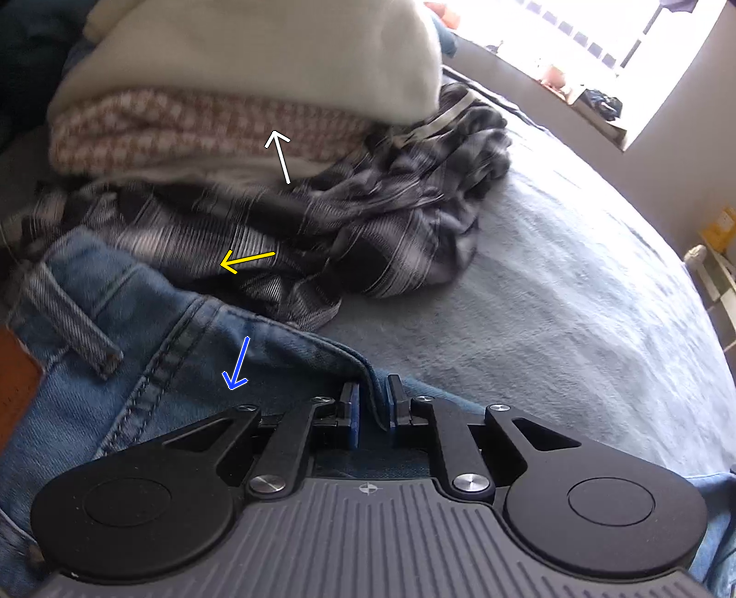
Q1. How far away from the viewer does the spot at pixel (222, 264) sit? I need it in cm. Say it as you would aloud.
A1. fifteen centimetres

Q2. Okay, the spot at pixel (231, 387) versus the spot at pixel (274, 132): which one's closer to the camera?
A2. the spot at pixel (231, 387)

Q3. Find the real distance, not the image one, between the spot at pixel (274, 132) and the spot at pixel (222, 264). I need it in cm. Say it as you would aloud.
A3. twelve centimetres

